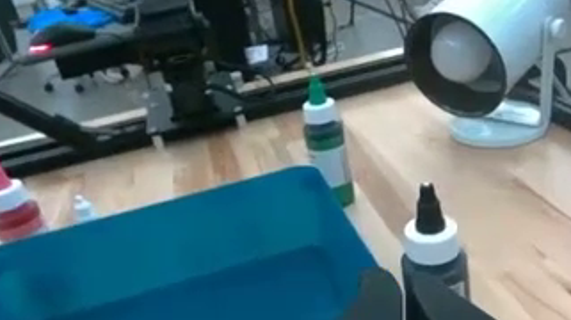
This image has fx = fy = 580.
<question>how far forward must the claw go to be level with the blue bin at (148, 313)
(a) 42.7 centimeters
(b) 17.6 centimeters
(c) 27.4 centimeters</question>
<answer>c</answer>
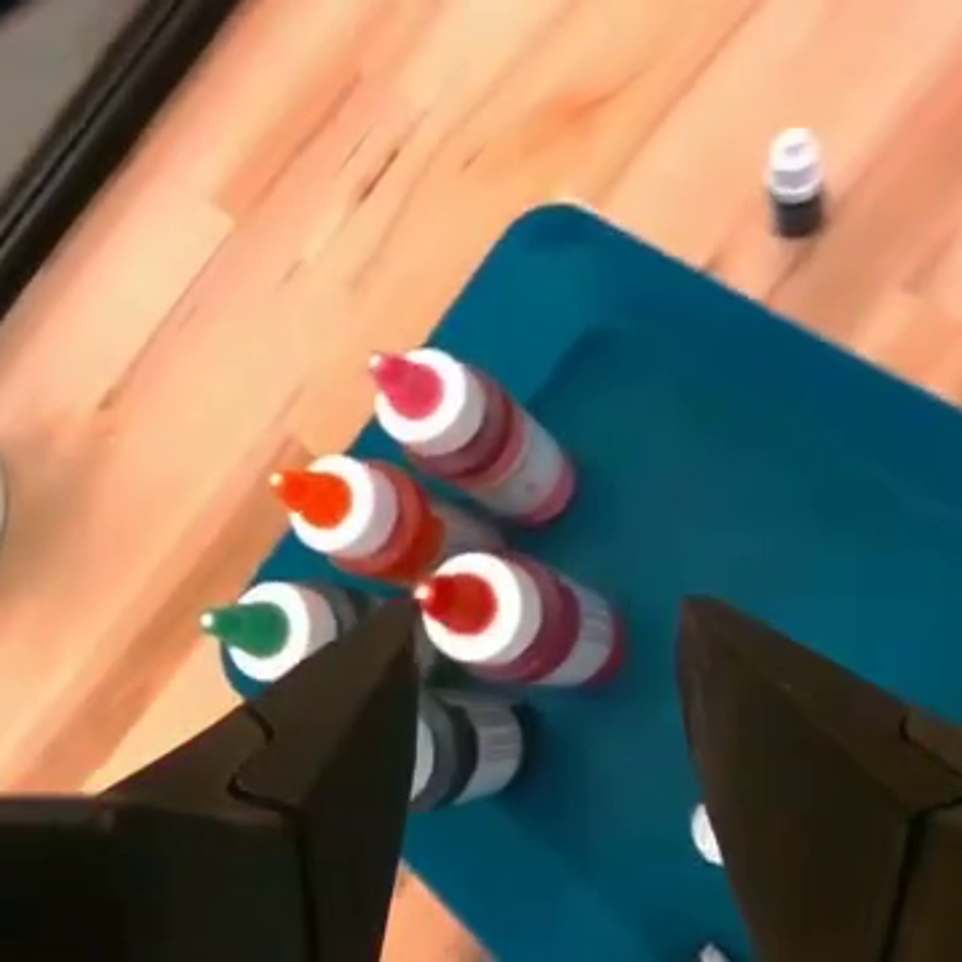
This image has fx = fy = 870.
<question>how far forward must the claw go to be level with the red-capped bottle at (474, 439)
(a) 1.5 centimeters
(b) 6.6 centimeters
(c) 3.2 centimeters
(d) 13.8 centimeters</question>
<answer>d</answer>
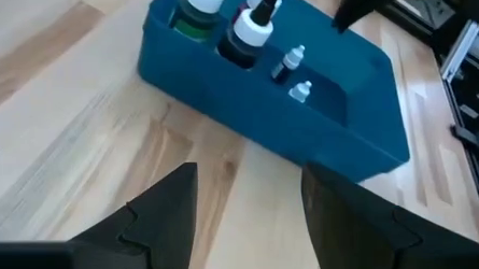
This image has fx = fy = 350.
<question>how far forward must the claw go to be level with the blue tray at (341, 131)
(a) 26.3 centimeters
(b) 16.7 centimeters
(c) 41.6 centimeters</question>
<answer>b</answer>
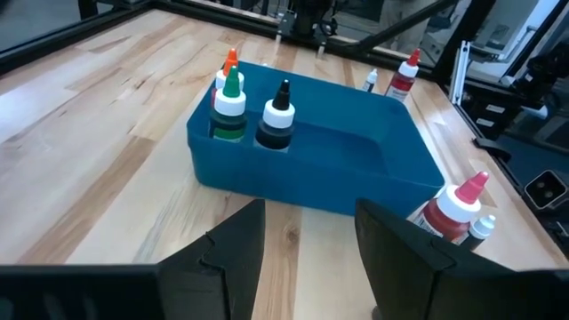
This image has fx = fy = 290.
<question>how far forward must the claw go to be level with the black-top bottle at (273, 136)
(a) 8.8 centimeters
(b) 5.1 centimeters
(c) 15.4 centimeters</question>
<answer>c</answer>
